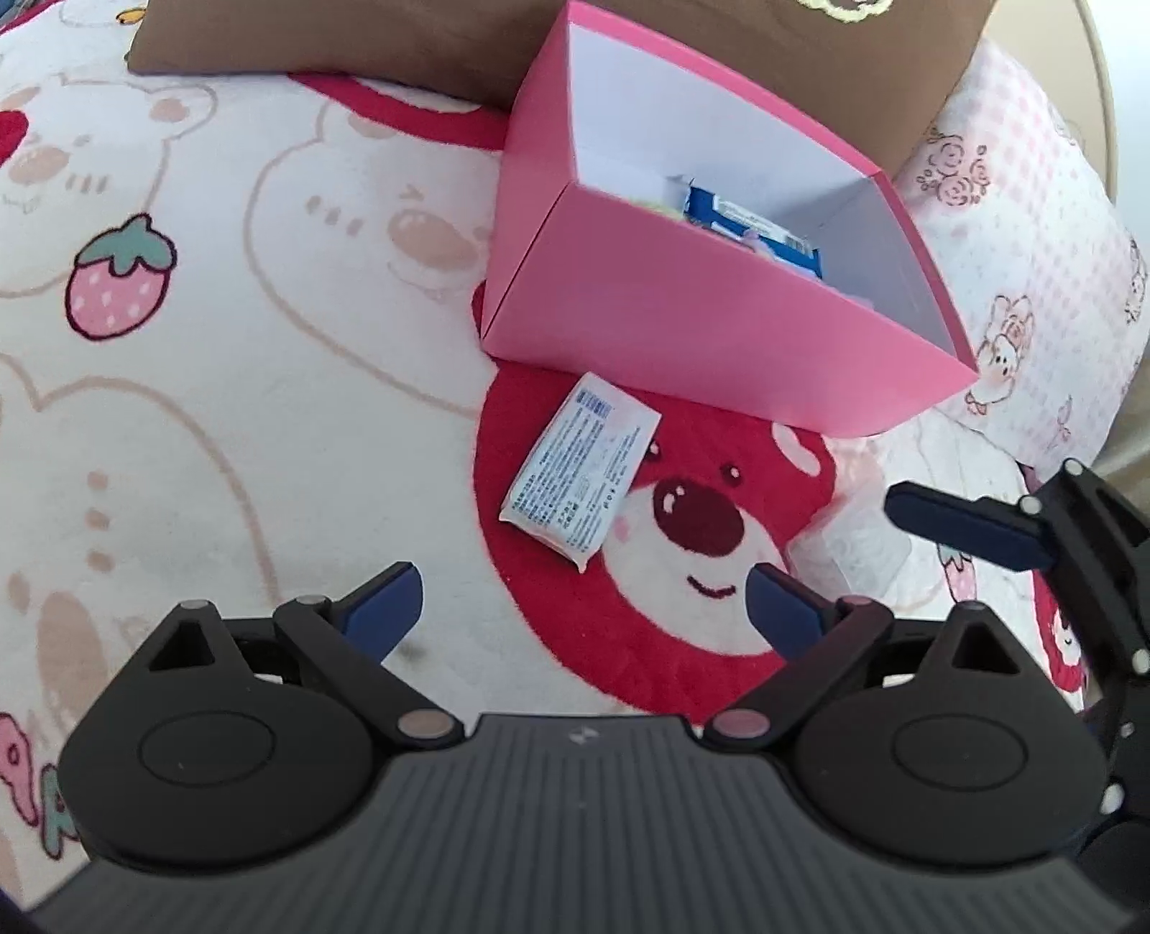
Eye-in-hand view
How far away from the viewer does the open pink box sit in mm? A rough figure will do. Tell me briefly.
Somewhere near 222 mm.
Who is nearer to the camera, the pale crinkled wrapper or the pink checked pillow? Answer in a sentence.
The closer one is the pale crinkled wrapper.
Measure the open pink box at [719, 323] to the white printed packet at [582, 468], straight line. In mm, please. A rough figure will do. Tell me briefly.
About 85 mm.
Would the white printed packet make it through a 30 mm-wide passage? True or false?
False
